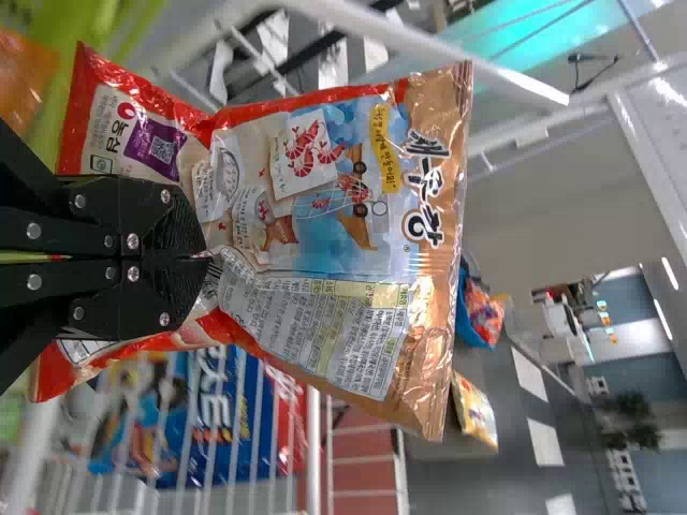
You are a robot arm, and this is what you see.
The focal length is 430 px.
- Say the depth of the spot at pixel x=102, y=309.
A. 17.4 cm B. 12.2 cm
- B
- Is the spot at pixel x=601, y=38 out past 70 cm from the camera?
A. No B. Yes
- B
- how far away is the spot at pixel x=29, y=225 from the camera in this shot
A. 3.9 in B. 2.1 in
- A
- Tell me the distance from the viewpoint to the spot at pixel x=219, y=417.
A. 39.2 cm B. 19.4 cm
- A
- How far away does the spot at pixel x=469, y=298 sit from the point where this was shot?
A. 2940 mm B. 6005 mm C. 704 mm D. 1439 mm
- D
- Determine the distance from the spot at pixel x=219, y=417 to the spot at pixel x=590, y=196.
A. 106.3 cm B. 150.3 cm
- B
